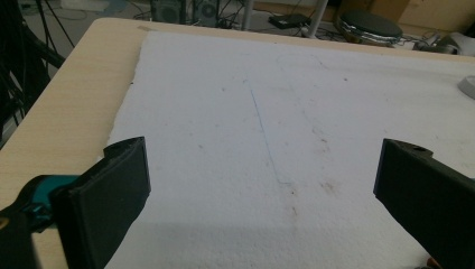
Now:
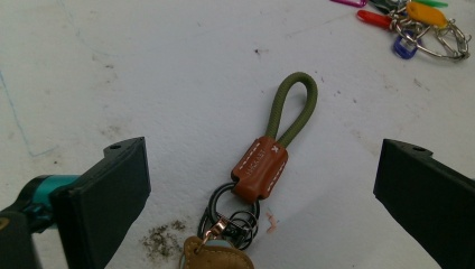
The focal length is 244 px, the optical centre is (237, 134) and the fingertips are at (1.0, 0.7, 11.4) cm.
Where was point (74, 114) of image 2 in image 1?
[303, 165]
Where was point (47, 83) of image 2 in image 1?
[286, 138]
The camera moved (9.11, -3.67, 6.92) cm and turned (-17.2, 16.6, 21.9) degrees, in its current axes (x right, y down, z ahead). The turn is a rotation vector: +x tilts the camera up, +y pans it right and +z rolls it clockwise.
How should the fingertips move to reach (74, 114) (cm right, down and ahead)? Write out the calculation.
In image 1: (303, 165)
Lens distortion: small
With the camera's turn undone = (303, 165) rotated by (17.2, -16.6, -21.9) degrees = (225, 79)
Disparity in x = 225 − 74 = 151 px
Pixels from centre = 225 − 237 = -12 px
Depth = (focal length × move right − pixels from centre × move ahead) / disparity = (244 × 9.11 − (-12) × 6.92) / 151 = (2222.84 − (-83.04)) / 151 = 2305.88 / 151 = 15.3 cm
Right of the camera ≈ -10.4 cm
Down from the camera ≈ -1.2 cm
From the fingertips = (right, down, depth) − fingertips = (-10.4, -1.2, 15.3) − (1.0, 0.7, 11.4) = (-11.4, -1.9, 3.9) cm
Between the fingers? no
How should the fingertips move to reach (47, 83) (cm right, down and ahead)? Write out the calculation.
In image 1: (286, 138)
Lens distortion: small
With the camera's turn undone = (286, 138) rotated by (17.2, -16.6, -21.9) degrees = (200, 59)
Disparity in x = 200 − 47 = 153 px
Pixels from centre = 200 − 237 = -37 px
Depth = (focal length × move right − pixels from centre × move ahead) / disparity = (244 × 9.11 − (-37) × 6.92) / 153 = (2222.84 − (-256.04)) / 153 = 2478.88 / 153 = 16.2 cm
Right of the camera ≈ -12.8 cm
Down from the camera ≈ -3.4 cm
From the fingertips = (right, down, depth) − fingertips = (-12.8, -3.4, 16.2) − (1.0, 0.7, 11.4) = (-13.8, -4.1, 4.8) cm
Between the fingers? no
